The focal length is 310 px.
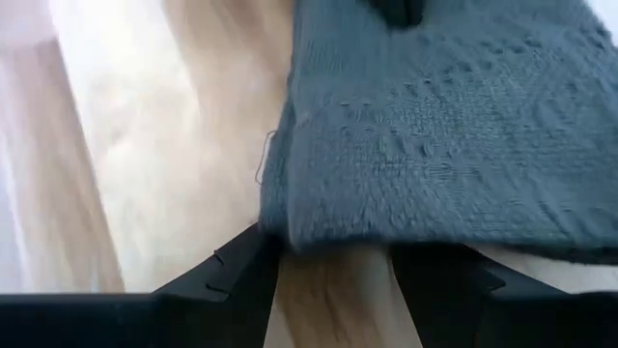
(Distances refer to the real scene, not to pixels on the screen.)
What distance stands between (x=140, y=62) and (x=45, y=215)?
6.7 cm

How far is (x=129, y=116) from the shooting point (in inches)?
4.72

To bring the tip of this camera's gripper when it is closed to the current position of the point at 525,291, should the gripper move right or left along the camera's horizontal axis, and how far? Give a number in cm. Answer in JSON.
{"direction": "right", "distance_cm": 3.0}

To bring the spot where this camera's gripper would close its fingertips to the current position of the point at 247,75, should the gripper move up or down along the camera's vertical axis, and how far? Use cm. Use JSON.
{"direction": "up", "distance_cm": 5.8}

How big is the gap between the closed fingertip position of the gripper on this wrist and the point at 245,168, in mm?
40

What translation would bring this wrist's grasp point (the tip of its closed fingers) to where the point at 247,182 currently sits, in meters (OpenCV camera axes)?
(-0.032, -0.016, 0.004)

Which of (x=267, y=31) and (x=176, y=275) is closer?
(x=176, y=275)

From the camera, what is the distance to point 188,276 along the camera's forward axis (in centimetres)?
6.2

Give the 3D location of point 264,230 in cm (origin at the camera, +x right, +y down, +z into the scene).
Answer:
(-1.2, 1.5, 8.8)

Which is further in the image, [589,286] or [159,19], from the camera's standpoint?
[159,19]

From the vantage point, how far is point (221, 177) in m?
0.113

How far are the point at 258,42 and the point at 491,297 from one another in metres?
0.118

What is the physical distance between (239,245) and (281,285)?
1.34 inches

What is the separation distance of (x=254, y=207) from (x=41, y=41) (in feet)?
0.381

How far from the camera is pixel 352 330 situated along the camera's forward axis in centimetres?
10.0

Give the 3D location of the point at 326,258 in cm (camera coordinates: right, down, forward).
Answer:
(0.6, 2.8, 10.6)

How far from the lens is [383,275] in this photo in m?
0.105

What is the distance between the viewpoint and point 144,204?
4.37 inches

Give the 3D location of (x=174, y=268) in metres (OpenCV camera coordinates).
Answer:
(-0.045, 0.031, 0.105)

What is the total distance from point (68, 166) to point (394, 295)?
12.5cm

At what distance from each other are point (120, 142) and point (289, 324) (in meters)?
0.090

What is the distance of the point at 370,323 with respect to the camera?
0.101 m

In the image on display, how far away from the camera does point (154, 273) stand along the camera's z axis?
10.5 cm

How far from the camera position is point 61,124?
11.9 centimetres

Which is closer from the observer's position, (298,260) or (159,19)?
(298,260)
